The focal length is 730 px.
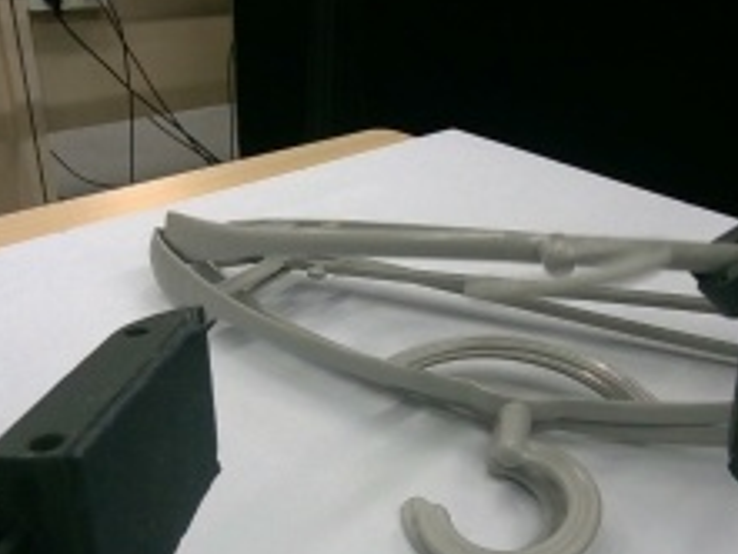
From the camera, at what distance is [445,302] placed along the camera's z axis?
1.387 ft

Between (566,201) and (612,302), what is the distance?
181 mm

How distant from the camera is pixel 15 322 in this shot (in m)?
0.384

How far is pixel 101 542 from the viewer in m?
0.071

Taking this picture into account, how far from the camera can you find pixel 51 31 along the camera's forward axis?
1.655 meters

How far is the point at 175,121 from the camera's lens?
1924 mm

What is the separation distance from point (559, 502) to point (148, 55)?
1786mm

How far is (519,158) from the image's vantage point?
0.664 metres

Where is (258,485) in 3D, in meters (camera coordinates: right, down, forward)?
(-0.043, 0.082, 0.287)

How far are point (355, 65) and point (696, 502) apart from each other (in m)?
1.344

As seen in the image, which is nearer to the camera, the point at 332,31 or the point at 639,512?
the point at 639,512

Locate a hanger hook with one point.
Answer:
(512,518)

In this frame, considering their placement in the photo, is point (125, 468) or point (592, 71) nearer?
point (125, 468)

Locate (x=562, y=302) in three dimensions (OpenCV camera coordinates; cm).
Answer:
(11.6, 1.5, 42.6)

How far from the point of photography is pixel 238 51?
5.143 feet

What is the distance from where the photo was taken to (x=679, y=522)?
10.80 inches

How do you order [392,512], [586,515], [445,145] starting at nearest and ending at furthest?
[586,515], [392,512], [445,145]

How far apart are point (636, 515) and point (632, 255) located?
0.103 m
